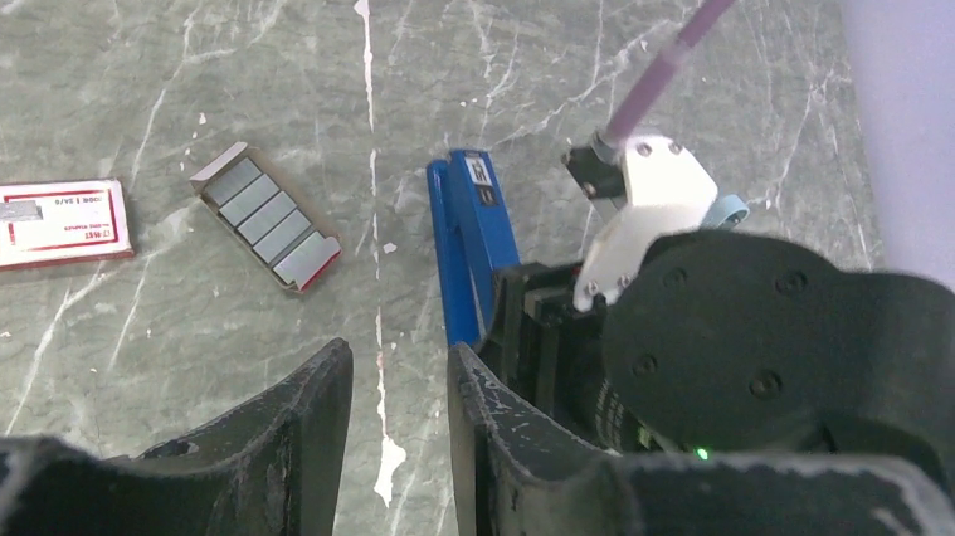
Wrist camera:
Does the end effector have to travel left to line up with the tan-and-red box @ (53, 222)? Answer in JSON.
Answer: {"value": true}
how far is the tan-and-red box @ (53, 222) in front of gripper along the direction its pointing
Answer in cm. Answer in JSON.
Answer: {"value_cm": 9.8}
